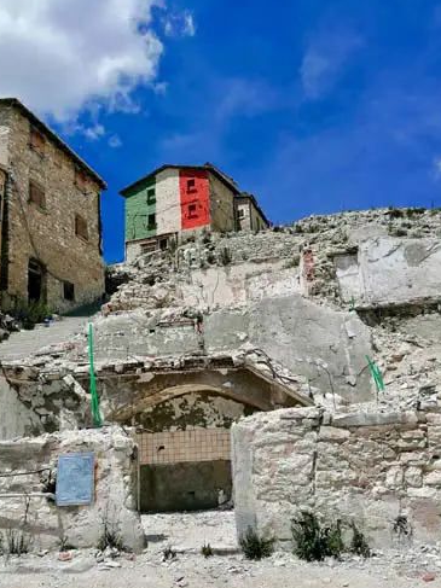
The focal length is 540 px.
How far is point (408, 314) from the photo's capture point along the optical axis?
1373 cm

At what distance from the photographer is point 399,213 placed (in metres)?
23.8

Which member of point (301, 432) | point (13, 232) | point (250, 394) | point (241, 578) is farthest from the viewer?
point (13, 232)

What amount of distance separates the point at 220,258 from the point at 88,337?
35.3 ft

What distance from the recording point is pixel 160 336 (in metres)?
12.9

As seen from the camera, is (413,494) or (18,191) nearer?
(413,494)

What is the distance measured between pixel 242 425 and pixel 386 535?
202cm

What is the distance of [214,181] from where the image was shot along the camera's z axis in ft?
109

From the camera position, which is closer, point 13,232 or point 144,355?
point 144,355

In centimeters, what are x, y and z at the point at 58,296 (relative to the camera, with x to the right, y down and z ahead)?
(-714, 11, 2353)

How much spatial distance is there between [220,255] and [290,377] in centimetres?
1173

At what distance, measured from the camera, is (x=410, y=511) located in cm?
598

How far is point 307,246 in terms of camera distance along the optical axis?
813 inches

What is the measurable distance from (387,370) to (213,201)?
72.7ft

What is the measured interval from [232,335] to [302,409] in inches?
257

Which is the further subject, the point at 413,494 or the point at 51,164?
the point at 51,164

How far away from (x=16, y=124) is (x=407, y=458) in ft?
72.4

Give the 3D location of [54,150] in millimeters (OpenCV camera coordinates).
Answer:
(-7843, -6802, 25503)

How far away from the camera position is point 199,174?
32.9m

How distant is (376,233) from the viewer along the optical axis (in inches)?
737

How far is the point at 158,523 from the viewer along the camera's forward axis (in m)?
10.5

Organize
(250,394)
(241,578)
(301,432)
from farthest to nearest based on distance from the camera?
(250,394), (301,432), (241,578)

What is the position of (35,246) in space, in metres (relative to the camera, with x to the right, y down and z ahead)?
(-7.88, -2.00, 22.81)
